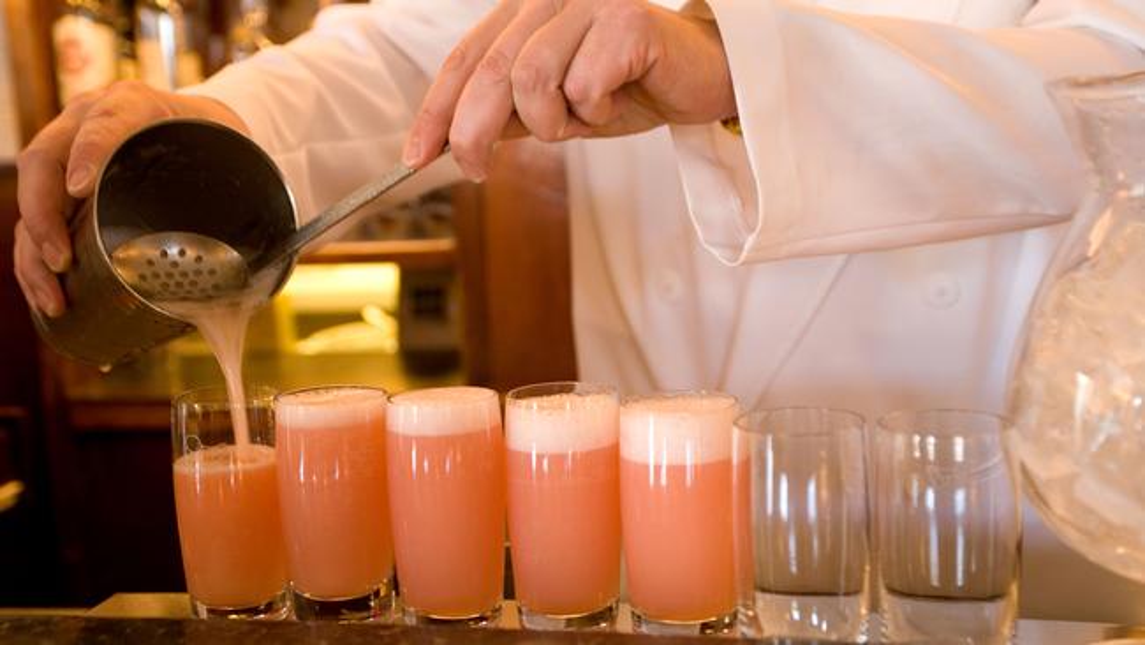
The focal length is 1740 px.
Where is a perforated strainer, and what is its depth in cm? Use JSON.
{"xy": [224, 263], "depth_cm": 84.2}
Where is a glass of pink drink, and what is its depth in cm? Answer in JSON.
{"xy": [564, 503], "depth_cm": 74.5}
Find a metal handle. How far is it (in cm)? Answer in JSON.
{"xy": [333, 215], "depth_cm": 78.2}
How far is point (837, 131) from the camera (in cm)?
76.7
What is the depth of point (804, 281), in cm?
96.1
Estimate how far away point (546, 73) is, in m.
0.72
